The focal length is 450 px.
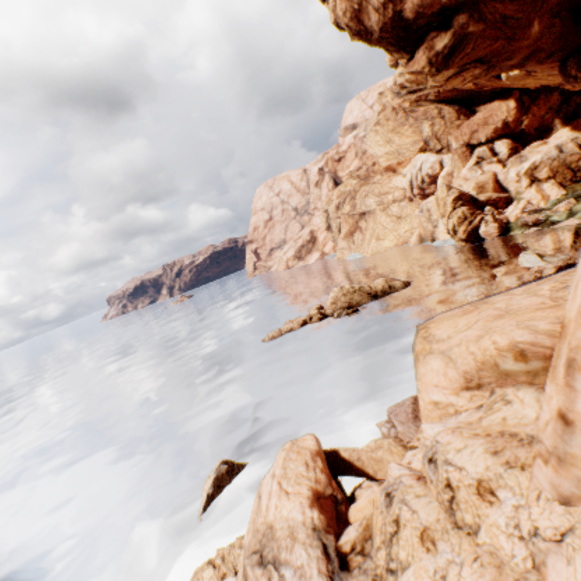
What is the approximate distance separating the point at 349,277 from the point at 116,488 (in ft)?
164

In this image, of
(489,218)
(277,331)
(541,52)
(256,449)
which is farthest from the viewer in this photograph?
(489,218)

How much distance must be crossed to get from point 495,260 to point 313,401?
1111 inches

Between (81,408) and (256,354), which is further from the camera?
(81,408)

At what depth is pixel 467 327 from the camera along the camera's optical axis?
926 cm

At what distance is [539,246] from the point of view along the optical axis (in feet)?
153

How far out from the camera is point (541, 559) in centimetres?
600

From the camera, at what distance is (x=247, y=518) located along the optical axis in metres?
19.7

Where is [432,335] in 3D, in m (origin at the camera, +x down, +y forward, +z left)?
(0.94, 9.96, -2.92)

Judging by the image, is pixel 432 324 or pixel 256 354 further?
pixel 256 354

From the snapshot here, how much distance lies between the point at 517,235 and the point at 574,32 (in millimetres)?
25580

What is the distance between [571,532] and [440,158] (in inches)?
3069

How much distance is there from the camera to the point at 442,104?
7471 cm

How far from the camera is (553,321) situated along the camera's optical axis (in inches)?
308

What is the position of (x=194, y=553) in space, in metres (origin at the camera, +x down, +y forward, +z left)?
(10.77, 18.51, 4.04)

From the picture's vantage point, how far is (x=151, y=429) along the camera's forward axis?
115ft

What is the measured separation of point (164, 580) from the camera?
691 inches

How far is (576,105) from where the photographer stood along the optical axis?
6454 cm

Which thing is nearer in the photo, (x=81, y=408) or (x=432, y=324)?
(x=432, y=324)

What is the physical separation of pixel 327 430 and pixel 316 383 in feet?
24.5

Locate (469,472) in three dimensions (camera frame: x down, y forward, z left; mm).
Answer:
(2622, 6972, -2535)

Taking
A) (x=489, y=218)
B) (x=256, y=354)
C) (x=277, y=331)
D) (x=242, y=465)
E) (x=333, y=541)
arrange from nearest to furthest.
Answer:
(x=333, y=541)
(x=242, y=465)
(x=256, y=354)
(x=277, y=331)
(x=489, y=218)

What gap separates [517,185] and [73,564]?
61.3m
